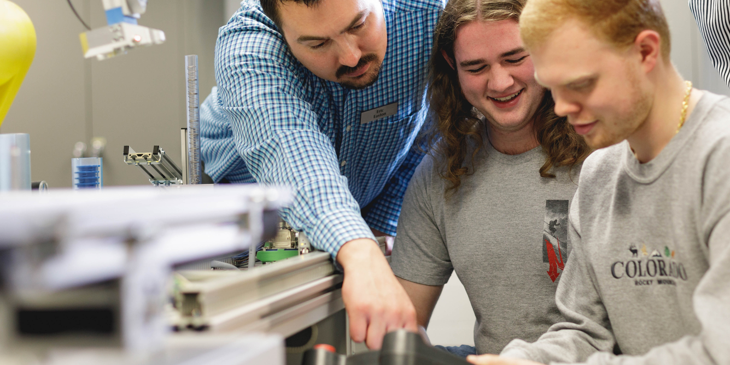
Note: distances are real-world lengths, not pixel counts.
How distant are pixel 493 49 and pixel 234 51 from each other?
0.55 meters

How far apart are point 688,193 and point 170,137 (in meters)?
2.93

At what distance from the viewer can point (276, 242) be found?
130 centimetres

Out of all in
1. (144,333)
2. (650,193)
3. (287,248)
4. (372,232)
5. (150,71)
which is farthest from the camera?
(150,71)

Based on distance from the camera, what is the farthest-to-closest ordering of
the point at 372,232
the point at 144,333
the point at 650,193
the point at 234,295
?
the point at 372,232 > the point at 650,193 > the point at 234,295 > the point at 144,333

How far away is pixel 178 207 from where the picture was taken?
590 mm

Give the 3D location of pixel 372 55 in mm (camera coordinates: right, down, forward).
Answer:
(16, -269, 1467)

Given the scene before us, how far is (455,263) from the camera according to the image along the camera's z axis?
4.71 ft

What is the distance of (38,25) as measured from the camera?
3.52 meters

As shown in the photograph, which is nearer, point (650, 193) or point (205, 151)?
point (650, 193)

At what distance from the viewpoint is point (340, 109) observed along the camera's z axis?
1590 millimetres

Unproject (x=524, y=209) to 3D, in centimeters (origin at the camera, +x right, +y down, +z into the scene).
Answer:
(32, 5, 139)

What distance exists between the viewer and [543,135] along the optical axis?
1401 mm

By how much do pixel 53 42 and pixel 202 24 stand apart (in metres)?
0.72

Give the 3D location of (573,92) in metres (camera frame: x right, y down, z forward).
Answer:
(0.27, -0.12, 0.88)

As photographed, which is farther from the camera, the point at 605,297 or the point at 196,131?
the point at 196,131

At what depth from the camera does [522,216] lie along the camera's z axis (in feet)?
4.54

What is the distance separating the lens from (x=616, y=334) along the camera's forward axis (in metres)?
1.01

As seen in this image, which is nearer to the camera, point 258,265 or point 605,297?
point 605,297

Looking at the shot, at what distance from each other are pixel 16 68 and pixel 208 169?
92cm

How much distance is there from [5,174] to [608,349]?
1.15 m

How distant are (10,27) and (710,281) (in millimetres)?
1011

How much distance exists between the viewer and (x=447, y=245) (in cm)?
146
